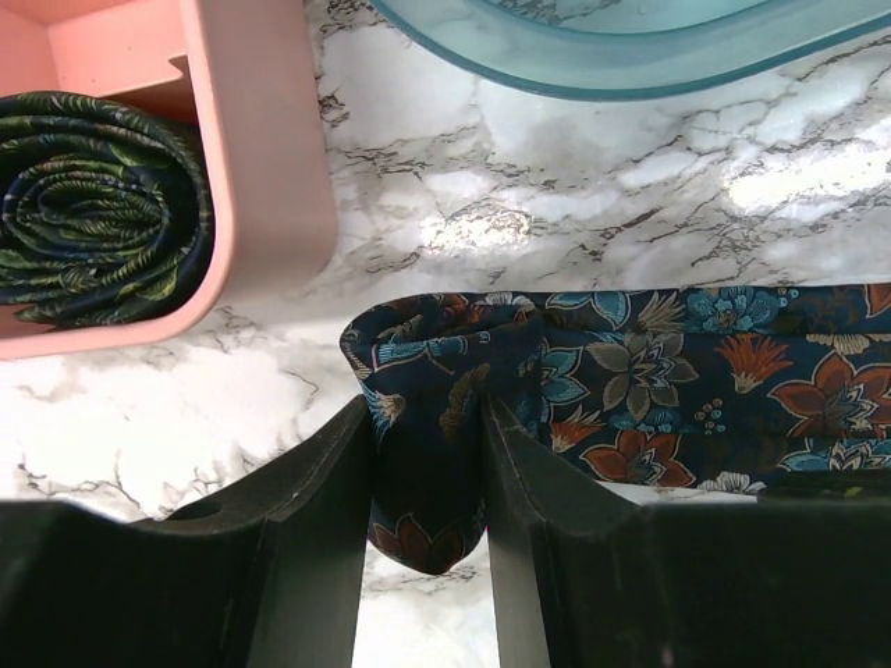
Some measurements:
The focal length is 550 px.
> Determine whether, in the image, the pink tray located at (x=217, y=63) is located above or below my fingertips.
The pink tray located at (x=217, y=63) appears above the fingertips in the image.
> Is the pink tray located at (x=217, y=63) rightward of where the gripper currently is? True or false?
False
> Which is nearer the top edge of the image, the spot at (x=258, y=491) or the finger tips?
The finger tips are closer to the top edge than the spot at (x=258, y=491).
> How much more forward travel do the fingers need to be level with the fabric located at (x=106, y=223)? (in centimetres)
5.7 centimetres or so.
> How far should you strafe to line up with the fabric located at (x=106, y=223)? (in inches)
4.0 inches left, roughly.
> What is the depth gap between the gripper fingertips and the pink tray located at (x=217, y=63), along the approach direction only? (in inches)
It's 1.7 inches.
